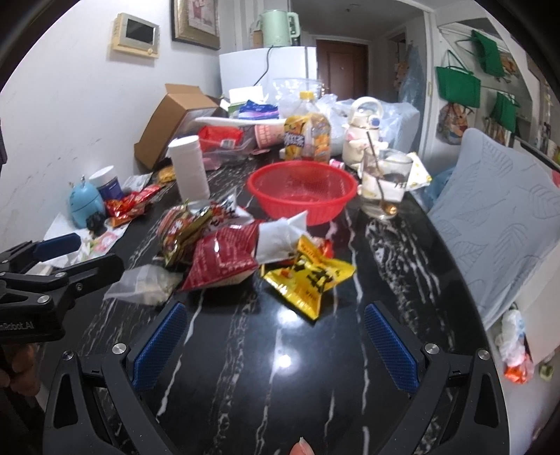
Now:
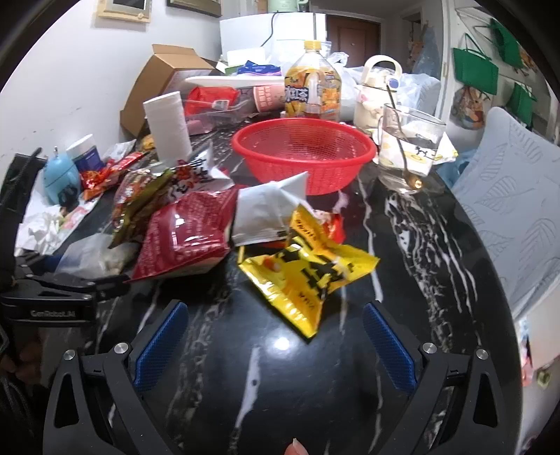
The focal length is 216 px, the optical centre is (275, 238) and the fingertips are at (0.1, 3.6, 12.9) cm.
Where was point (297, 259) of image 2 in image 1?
[303, 269]
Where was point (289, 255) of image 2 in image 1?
[298, 267]
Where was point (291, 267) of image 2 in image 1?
[299, 275]
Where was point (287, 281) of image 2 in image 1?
[297, 284]
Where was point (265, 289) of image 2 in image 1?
[283, 291]
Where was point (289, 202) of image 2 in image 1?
[295, 233]
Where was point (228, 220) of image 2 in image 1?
[253, 246]
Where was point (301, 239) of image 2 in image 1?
[305, 257]
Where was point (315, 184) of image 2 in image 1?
[313, 218]
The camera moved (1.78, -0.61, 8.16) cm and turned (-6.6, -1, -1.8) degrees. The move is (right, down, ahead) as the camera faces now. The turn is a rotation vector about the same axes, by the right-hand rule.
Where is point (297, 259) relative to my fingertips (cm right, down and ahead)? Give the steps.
Same point in image 1: (303, 269)
Lens distortion: small
With the camera's turn undone = (303, 269) rotated by (6.6, 1, 1.8) degrees = (306, 245)
Parallax in y = 245 - 259 = -14 px
Pixels from centre = 245 - 238 = 7 px
Depth = (focal length * move down - pixels from centre * move ahead) / parallax = (216 * (-0.61) - 7 * 8.16) / (-14) = (-131.76 - 57.12) / (-14) = -188.88 / (-14) = 13.5 cm
Right of the camera = (x - centre x) * depth / focal length = (297 - 275) * 13.5 / 216 = 1.4 cm
Down from the camera = (y - centre y) * depth / focal length = (259 - 238) * 13.5 / 216 = 1.3 cm
From the fingertips = (right, down, depth) - fingertips = (1.4, 1.3, 13.5) - (0.1, 3.6, 12.9) = (1.3, -2.3, 0.6) cm
Between the fingers? no
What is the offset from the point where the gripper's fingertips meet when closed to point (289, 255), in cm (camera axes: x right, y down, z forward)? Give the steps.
Same point in image 1: (298, 267)
Lens distortion: small
With the camera's turn undone = (298, 267) rotated by (6.6, 1, 1.8) degrees = (301, 243)
Parallax in x = 301 - 289 = 12 px
Pixels from centre = 301 - 275 = 26 px
Depth = (focal length * move right - pixels from centre * move ahead) / parallax = (216 * 1.78 - 26 * 8.16) / 12 = (384.48 - 212.16) / 12 = 172.32 / 12 = 14.4 cm
Right of the camera = (x - centre x) * depth / focal length = (289 - 275) * 14.4 / 216 = 0.9 cm
Down from the camera = (y - centre y) * depth / focal length = (255 - 238) * 14.4 / 216 = 1.1 cm
From the fingertips = (right, down, depth) - fingertips = (0.9, 1.1, 14.4) - (0.1, 3.6, 12.9) = (0.8, -2.5, 1.5) cm
Between the fingers? no
